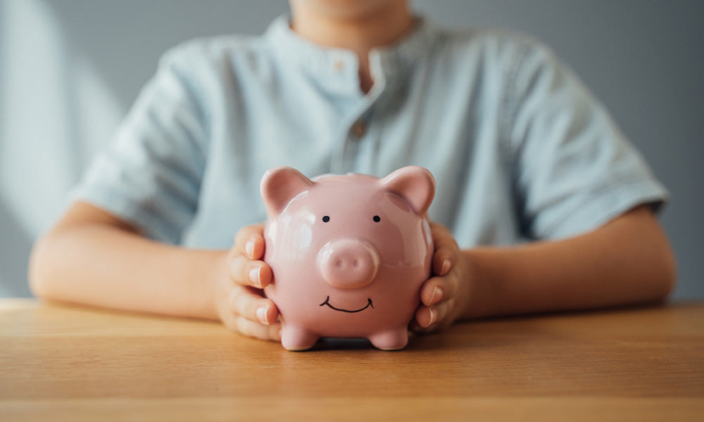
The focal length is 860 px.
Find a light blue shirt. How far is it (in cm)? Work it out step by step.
Pixel: (406, 118)
Opposite edges: (119, 131), (643, 160)
Span in the image = √((643 - 119)² + (160 - 131)²) = 525 px
True span ≈ 45.8 cm
Depth = focal length × true span / span in the image = 860 × 45.8 / 525 = 75.0 cm
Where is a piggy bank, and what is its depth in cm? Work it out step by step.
Pixel: (347, 253)
Opposite edges: (330, 336), (362, 174)
Span in the image = √((362 - 330)² + (336 - 174)²) = 165 px
True span ≈ 9.4 cm
Depth = focal length × true span / span in the image = 860 × 9.4 / 165 = 49.0 cm
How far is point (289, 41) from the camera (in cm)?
77.2
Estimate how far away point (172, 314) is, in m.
0.61
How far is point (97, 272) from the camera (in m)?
0.64
